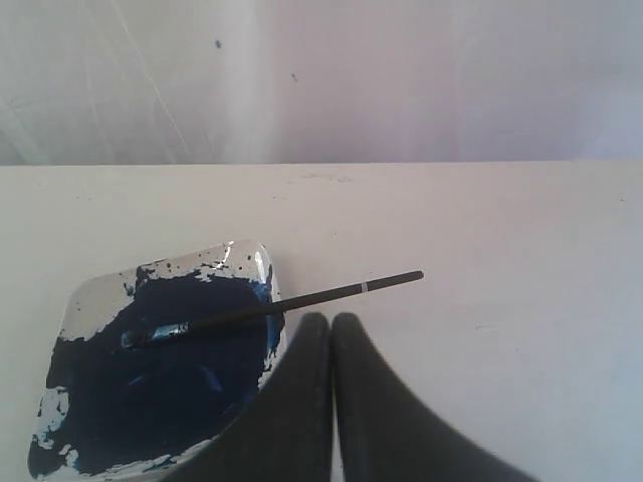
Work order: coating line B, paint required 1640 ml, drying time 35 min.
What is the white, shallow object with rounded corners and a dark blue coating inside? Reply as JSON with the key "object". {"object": "tray"}
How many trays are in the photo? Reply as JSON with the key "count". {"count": 1}
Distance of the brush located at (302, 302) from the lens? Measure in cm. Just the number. 49.3
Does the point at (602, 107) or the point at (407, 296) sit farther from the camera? point at (602, 107)
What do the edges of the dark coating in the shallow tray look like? The edges are ragged and blotchy, with white patches showing through.
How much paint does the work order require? The work order requires 1640 ml of paint.
